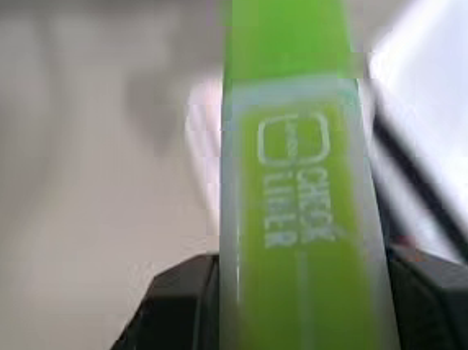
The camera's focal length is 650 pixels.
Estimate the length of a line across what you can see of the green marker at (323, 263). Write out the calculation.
Physical span ~ 2.2 cm
Edges: (221, 270), (383, 260)
Span in the image = sqrt((383 - 221)**2 + (270 - 260)**2) = 162 px
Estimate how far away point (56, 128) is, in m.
0.30
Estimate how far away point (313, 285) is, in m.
0.09
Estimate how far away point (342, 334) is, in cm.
8.2
